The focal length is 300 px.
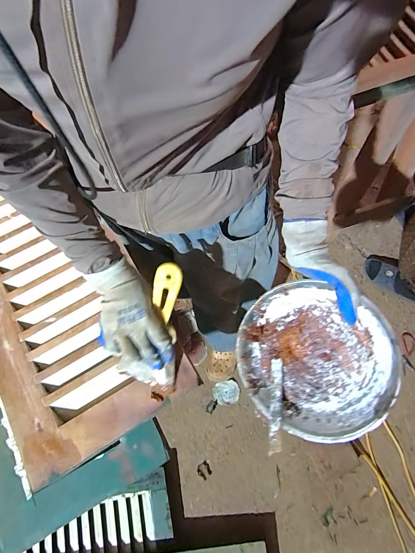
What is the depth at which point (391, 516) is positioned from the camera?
0.977 meters

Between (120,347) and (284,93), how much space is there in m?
0.389

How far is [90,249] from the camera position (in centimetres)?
40.0

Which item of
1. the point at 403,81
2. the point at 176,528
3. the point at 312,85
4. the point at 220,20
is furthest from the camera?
the point at 176,528

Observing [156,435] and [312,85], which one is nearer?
[312,85]

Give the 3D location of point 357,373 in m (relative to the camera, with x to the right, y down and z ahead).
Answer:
(0.217, 0.140, 0.433)

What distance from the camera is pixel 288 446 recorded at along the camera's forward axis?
1.058 metres

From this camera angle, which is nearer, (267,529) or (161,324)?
(161,324)

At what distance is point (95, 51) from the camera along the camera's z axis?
0.560 feet

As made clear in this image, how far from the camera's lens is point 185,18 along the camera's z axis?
17.5 centimetres

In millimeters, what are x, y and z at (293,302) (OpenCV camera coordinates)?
(135, 41, 469)

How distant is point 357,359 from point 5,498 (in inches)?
23.06

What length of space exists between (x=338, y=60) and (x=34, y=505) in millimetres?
711

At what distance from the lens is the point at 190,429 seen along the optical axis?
1124 millimetres

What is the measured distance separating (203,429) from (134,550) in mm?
404

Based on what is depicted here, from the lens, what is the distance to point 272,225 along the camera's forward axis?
0.543 m

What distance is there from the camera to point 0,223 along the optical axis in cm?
58.9

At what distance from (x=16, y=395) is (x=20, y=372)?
3.4 cm

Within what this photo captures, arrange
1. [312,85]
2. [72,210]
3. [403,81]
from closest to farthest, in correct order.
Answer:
[312,85], [72,210], [403,81]

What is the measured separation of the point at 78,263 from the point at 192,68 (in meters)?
0.299

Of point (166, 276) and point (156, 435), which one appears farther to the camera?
point (156, 435)

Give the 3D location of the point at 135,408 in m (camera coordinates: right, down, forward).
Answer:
(-0.111, 0.204, 0.461)

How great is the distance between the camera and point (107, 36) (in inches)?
6.56
